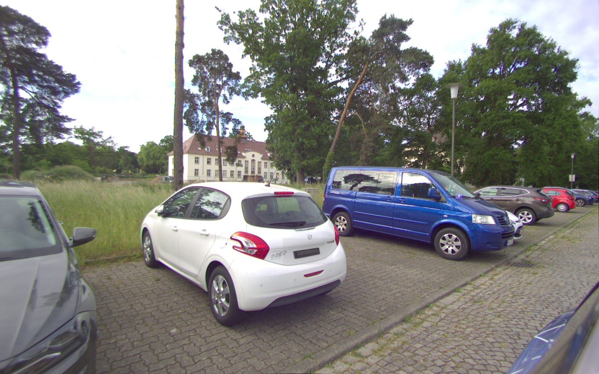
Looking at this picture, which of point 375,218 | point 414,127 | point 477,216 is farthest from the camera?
point 414,127

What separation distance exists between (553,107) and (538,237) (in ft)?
167

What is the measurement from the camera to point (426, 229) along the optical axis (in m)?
7.04

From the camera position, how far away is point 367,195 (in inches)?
322

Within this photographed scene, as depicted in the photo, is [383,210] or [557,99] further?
[557,99]

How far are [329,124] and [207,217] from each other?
35.5 meters

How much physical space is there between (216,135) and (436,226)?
45470 millimetres

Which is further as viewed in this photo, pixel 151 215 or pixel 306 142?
pixel 306 142

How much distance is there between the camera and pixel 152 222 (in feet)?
16.5

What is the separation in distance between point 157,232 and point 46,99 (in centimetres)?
4520

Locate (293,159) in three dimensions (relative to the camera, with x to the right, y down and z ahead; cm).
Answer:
(-34, -318, 4184)

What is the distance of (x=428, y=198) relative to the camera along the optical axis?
22.9 ft

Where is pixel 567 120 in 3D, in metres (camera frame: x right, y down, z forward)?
(37.46, -8.31, 42.69)

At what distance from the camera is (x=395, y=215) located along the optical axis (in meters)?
7.52

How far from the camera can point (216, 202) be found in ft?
12.3

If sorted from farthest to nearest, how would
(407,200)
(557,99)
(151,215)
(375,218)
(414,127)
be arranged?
1. (557,99)
2. (414,127)
3. (375,218)
4. (407,200)
5. (151,215)

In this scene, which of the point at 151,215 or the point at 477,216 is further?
the point at 477,216

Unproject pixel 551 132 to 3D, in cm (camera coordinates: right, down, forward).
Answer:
(3571, -679, 4324)

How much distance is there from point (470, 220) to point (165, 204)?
230 inches

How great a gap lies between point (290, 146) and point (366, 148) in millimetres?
11627

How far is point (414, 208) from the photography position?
7.21 metres

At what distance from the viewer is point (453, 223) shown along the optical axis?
22.7 feet

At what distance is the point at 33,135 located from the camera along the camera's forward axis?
120 ft
